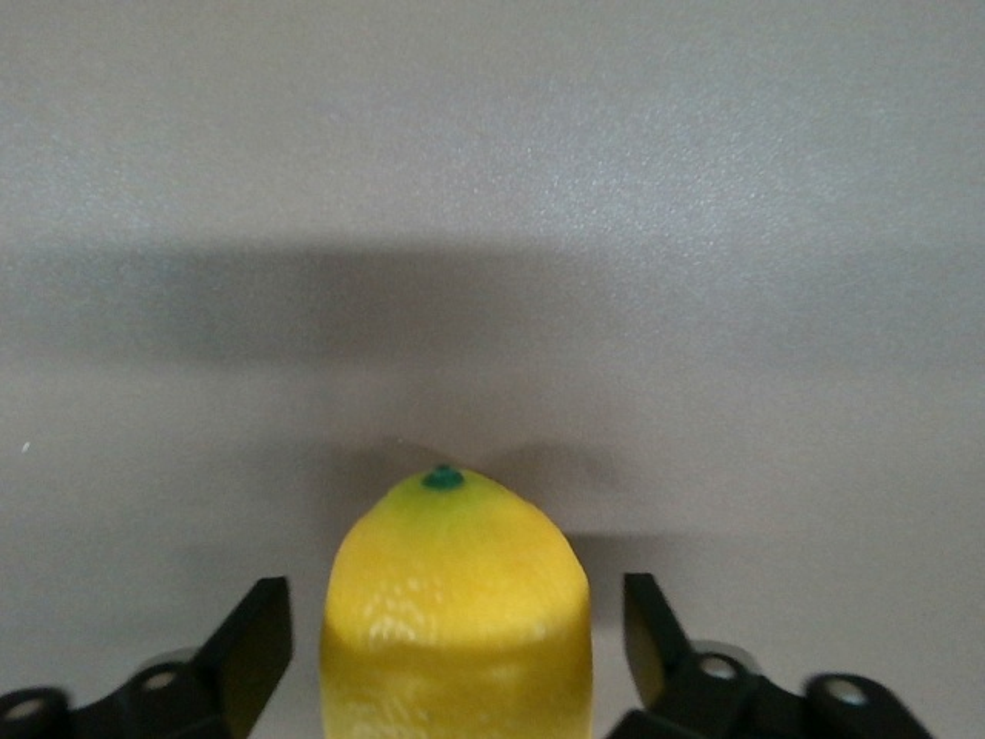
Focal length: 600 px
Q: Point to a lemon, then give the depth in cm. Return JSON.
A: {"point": [456, 616], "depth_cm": 11}
